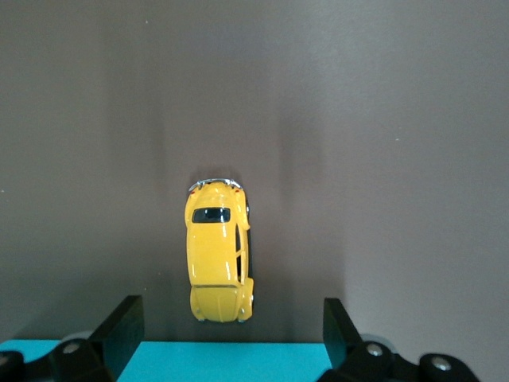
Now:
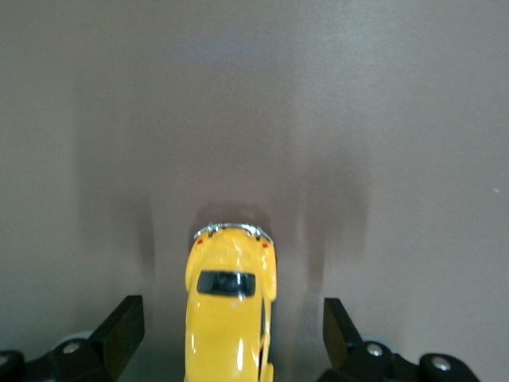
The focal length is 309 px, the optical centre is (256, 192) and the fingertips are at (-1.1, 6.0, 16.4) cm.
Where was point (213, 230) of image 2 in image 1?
[201, 184]
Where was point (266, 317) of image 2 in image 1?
[241, 238]
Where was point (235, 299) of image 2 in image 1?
[217, 224]
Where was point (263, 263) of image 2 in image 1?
[236, 202]
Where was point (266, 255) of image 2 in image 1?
[238, 197]
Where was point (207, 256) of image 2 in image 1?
[198, 201]
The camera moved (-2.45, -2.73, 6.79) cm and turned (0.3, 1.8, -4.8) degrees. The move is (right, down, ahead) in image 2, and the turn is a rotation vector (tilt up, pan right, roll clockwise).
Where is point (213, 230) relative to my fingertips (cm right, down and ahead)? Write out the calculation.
Match in image 1: (201, 184)
Lens distortion: small
Corrected for the turn = (201, 184) rotated by (-0.3, -1.8, 4.8) degrees = (192, 181)
Shift in y = 181 − 230 = -49 px
Pixels from centre = 181 − 192 = -11 px
Depth = (focal length × move down − pixels from centre × move ahead) ÷ shift = (309 × (-2.73) − (-11) × 6.79) ÷ (-49) = (-843.57 − (-74.69)) ÷ (-49) = -768.88 ÷ (-49) = 15.7 cm
Right of the camera = (x − centre x) × depth ÷ focal length = (213 − 256) × 15.7 ÷ 309 = -2.2 cm
Down from the camera = (y − centre y) × depth ÷ focal length = (230 − 192) × 15.7 ÷ 309 = 1.9 cm
From the fingertips = (right, down, depth) − fingertips = (-2.2, 1.9, 15.7) − (-1.1, 6.0, 16.4) = (-1.1, -4.1, -0.7) cm
Between the fingers? no
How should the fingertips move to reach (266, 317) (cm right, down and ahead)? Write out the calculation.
Match in image 1: (241, 238)
Lens distortion: small
Corrected for the turn = (241, 238) rotated by (-0.3, -1.8, 4.8) degrees = (227, 238)
Shift in y = 238 − 317 = -79 px
Pixels from centre = 238 − 192 = 46 px
Depth = (focal length × move down − pixels from centre × move ahead) ÷ shift = (309 × (-2.73) − 46 × 6.79) ÷ (-79) = (-843.57 − 312.34) ÷ (-79) = -1155.91 ÷ (-79) = 14.6 cm
Right of the camera = (x − centre x) × depth ÷ focal length = (266 − 256) × 14.6 ÷ 309 = 0.5 cm
Down from the camera = (y − centre y) × depth ÷ focal length = (317 − 192) × 14.6 ÷ 309 = 5.9 cm
From the fingertips = (right, down, depth) − fingertips = (0.5, 5.9, 14.6) − (-1.1, 6.0, 16.4) = (1.6, -0.1, -1.8) cm
Between the fingers? yes
